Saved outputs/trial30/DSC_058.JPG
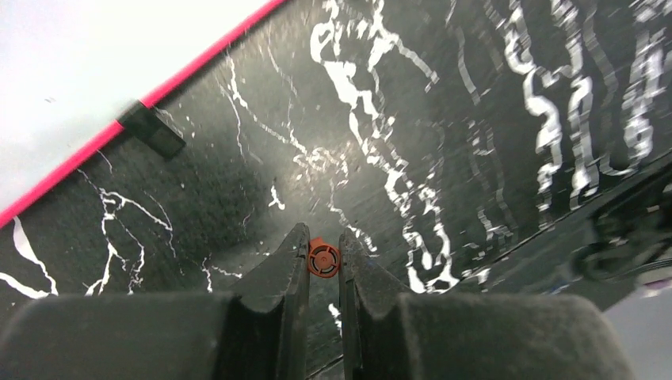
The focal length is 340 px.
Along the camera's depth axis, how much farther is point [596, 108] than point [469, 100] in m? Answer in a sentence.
The additional distance from the camera to point [596, 108], beyond point [469, 100], is 0.043 m.
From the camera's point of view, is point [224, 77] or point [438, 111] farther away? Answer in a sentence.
Between point [438, 111] and point [224, 77], the object deeper in the scene is point [438, 111].
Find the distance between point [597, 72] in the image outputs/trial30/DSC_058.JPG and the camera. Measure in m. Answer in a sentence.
Point [597, 72] in the image outputs/trial30/DSC_058.JPG is at a depth of 0.280 m.
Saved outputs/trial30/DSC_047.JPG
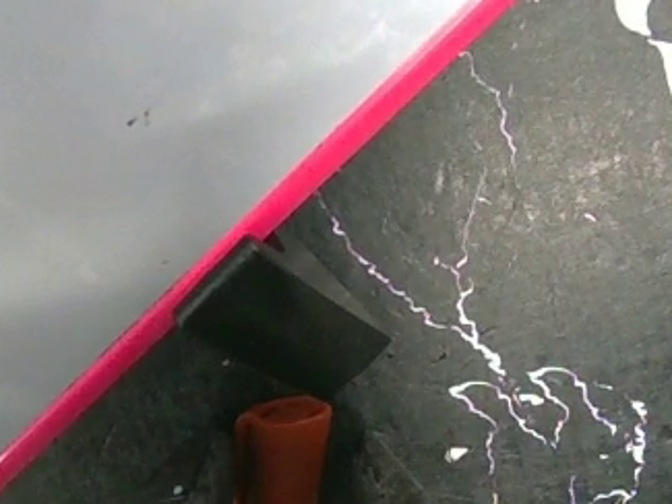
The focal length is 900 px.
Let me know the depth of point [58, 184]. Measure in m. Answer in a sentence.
From the look of it, point [58, 184] is 0.132 m from the camera.
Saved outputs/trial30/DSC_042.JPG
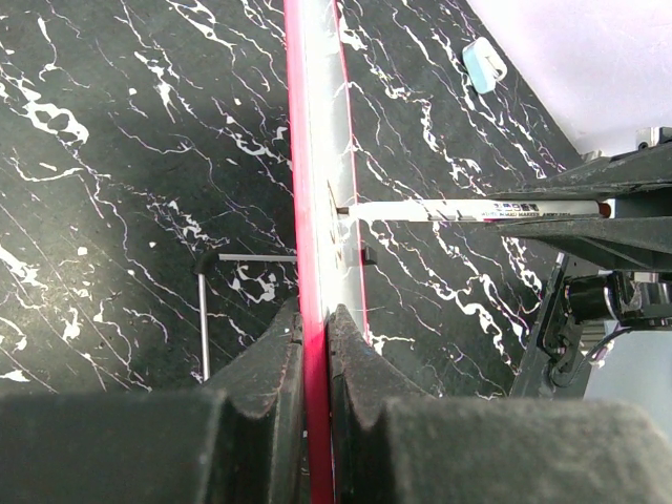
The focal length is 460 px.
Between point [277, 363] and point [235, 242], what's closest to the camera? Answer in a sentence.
Between point [277, 363] and point [235, 242], the one closer to the camera is point [277, 363].
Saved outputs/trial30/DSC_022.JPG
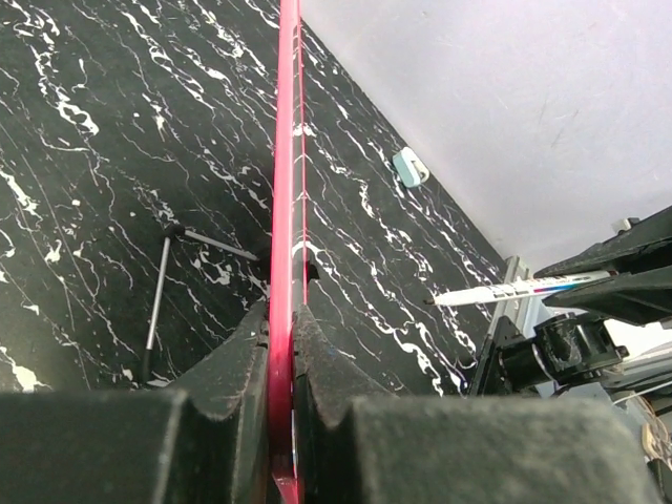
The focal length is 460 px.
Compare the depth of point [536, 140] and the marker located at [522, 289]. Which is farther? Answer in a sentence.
In terms of distance to the camera, between point [536, 140] and the marker located at [522, 289] the larger belongs to point [536, 140].
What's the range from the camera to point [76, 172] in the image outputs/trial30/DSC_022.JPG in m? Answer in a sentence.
From the lens, point [76, 172] in the image outputs/trial30/DSC_022.JPG is about 0.377 m away.
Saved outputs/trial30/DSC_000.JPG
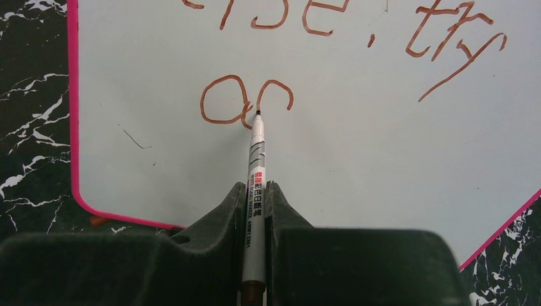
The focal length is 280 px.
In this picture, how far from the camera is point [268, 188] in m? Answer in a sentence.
In camera coordinates, point [268, 188] has a depth of 0.133 m.
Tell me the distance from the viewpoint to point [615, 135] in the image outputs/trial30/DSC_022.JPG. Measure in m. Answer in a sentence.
Point [615, 135] in the image outputs/trial30/DSC_022.JPG has a depth from the camera of 0.742 m.
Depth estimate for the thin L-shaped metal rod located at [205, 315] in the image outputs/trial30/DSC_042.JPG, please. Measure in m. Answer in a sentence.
The thin L-shaped metal rod located at [205, 315] in the image outputs/trial30/DSC_042.JPG has a depth from the camera of 0.355 m.
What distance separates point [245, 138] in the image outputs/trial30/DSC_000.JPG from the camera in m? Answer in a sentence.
Point [245, 138] in the image outputs/trial30/DSC_000.JPG appears at a camera distance of 0.214 m.
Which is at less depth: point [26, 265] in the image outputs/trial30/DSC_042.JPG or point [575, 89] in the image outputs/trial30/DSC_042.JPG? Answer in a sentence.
From the camera's viewpoint, the closer of point [26, 265] in the image outputs/trial30/DSC_042.JPG and point [575, 89] in the image outputs/trial30/DSC_042.JPG is point [26, 265] in the image outputs/trial30/DSC_042.JPG.
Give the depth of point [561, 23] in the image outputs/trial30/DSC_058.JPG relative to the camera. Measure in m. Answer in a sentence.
The z-distance from the camera to point [561, 23] in the image outputs/trial30/DSC_058.JPG is 0.258 m.
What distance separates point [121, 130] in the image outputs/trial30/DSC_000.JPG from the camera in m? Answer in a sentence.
Point [121, 130] in the image outputs/trial30/DSC_000.JPG has a depth from the camera of 0.203 m.
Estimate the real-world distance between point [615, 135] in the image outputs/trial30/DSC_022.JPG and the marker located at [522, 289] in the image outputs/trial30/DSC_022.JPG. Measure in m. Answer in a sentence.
The Euclidean distance from point [615, 135] in the image outputs/trial30/DSC_022.JPG to the marker located at [522, 289] in the image outputs/trial30/DSC_022.JPG measures 0.590 m.
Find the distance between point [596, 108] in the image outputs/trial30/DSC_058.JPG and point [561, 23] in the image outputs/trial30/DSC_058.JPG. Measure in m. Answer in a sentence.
From point [596, 108] in the image outputs/trial30/DSC_058.JPG to point [561, 23] in the image outputs/trial30/DSC_058.JPG it is 0.082 m.
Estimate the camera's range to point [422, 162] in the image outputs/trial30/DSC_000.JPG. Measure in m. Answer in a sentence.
From the look of it, point [422, 162] in the image outputs/trial30/DSC_000.JPG is 0.238 m from the camera.
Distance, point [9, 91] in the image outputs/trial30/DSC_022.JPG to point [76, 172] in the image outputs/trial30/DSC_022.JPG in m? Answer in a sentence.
The segment joining point [9, 91] in the image outputs/trial30/DSC_022.JPG and point [76, 172] in the image outputs/trial30/DSC_022.JPG has a length of 0.095 m.
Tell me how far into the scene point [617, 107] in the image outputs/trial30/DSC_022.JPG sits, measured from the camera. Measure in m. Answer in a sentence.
The camera's distance to point [617, 107] in the image outputs/trial30/DSC_022.JPG comes out to 0.724 m.
